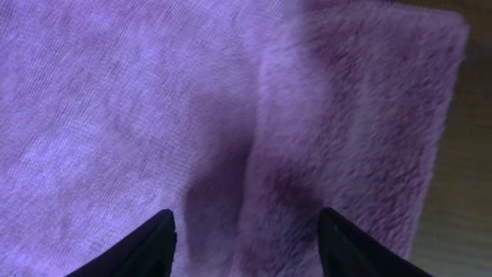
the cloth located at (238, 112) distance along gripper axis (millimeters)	36
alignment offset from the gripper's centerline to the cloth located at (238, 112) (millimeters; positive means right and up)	(-2, 34)
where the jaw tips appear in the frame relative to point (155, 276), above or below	above
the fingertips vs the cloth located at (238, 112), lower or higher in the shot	lower
